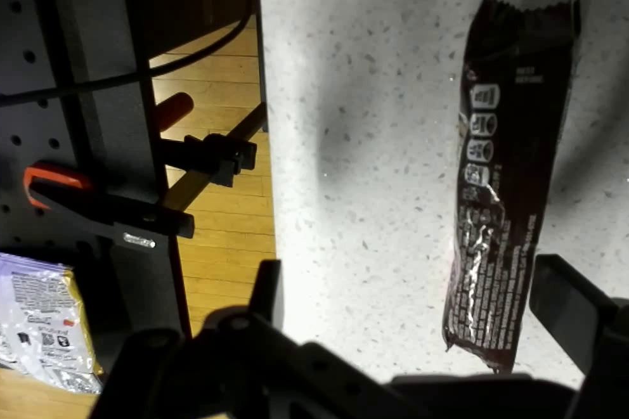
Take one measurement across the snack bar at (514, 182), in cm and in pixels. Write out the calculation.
Physical size ≈ 2.9 cm
Opposite edges: (457, 173), (549, 188)
Apparent size = √((549 − 457)² + (188 − 173)²) = 93 px
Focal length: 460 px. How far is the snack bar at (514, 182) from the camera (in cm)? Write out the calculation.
Distance from the camera = focal length × physical size ÷ apparent size = 460 × 2.9 ÷ 93 = 14.3 cm
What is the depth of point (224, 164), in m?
0.344
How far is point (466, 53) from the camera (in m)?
0.138
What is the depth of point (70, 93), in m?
0.261
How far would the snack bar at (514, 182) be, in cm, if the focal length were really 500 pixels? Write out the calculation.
Distance from the camera = focal length × physical size ÷ apparent size = 500 × 2.9 ÷ 93 = 15.6 cm
